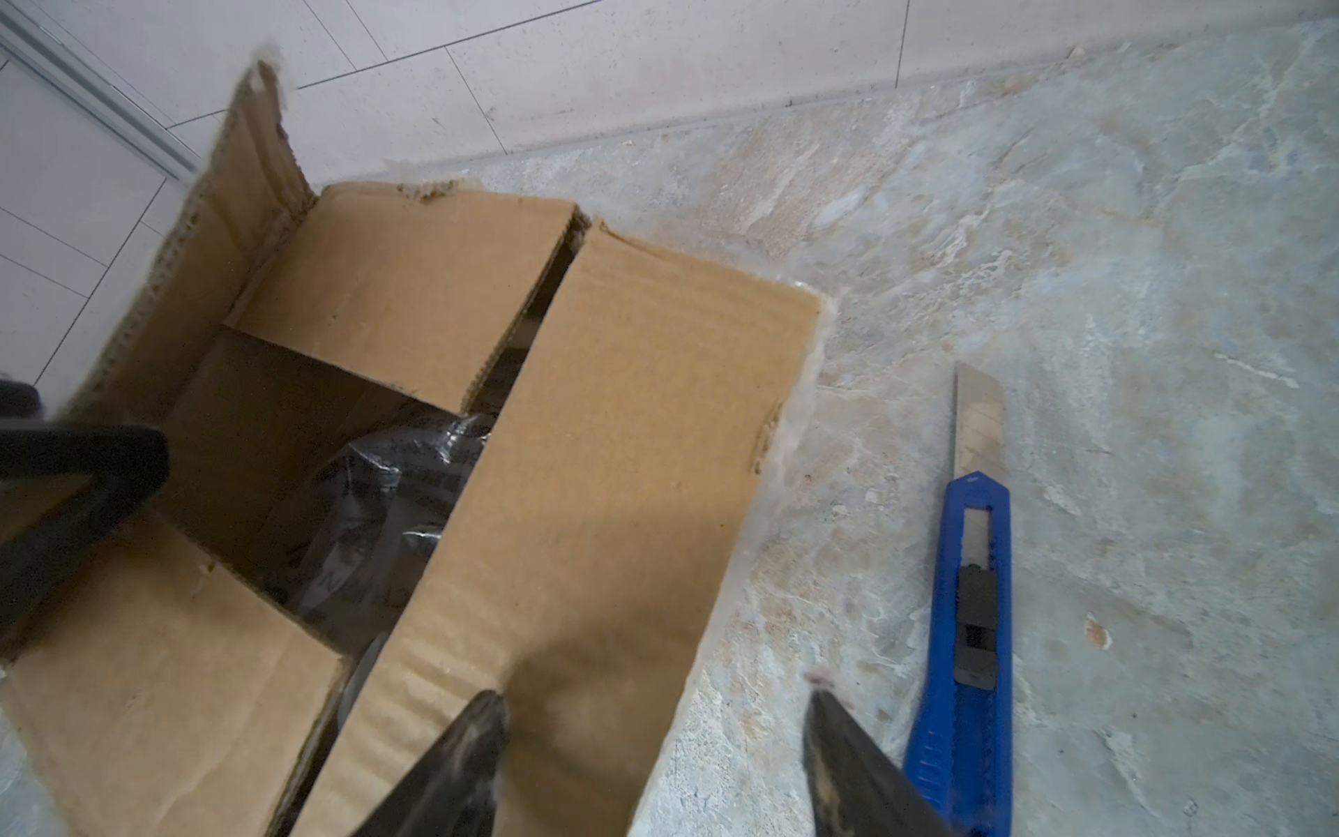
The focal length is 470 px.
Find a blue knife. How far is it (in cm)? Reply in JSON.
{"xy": [975, 616], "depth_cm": 18.7}
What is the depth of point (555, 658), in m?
0.093
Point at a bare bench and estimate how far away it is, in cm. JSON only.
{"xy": [1086, 290], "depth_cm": 23.0}
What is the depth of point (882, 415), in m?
0.240
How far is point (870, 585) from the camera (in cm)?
21.6
